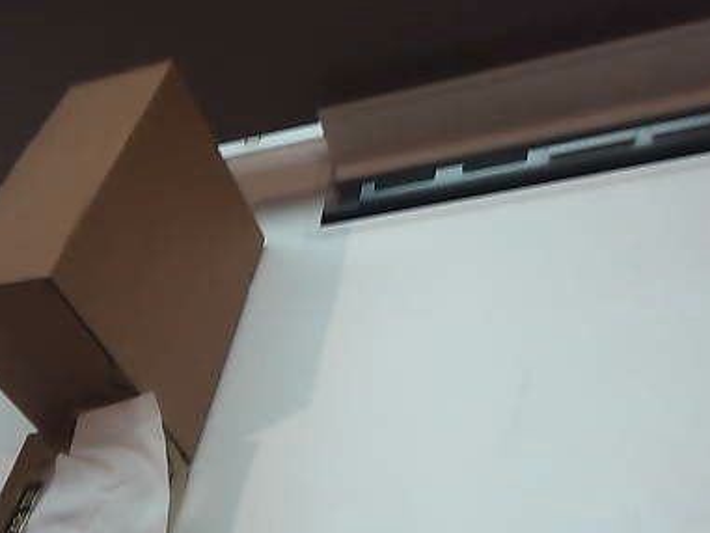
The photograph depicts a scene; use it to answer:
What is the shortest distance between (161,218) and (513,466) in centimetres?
28.3

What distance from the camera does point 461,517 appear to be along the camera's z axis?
1.566ft

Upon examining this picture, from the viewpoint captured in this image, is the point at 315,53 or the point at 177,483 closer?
the point at 177,483

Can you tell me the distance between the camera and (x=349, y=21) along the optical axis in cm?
75.4

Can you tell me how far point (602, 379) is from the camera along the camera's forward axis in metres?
0.523

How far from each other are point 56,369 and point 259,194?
332 mm

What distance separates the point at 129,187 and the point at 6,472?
241mm

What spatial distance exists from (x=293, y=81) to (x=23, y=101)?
269mm

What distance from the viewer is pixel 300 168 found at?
821 mm

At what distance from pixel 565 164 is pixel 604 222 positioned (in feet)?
0.287

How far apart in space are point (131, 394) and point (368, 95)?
1.228 feet

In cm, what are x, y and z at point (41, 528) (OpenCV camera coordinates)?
(-17.9, 15.0, 47.9)

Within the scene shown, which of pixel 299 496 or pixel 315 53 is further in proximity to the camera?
pixel 315 53

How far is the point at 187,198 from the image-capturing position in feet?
2.020

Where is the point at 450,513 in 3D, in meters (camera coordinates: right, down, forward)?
(0.055, 0.143, 0.481)

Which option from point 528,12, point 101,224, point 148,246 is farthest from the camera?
point 528,12

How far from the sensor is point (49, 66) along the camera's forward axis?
0.810 m

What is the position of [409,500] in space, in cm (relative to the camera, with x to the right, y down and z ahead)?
(3.2, 13.9, 49.7)

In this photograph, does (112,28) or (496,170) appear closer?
(496,170)

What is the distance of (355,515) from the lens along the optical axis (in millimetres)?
499

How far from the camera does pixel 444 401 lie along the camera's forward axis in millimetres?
546

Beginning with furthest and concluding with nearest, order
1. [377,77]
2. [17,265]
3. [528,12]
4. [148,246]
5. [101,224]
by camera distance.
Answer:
[377,77], [528,12], [148,246], [101,224], [17,265]

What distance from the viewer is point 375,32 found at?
0.759 m
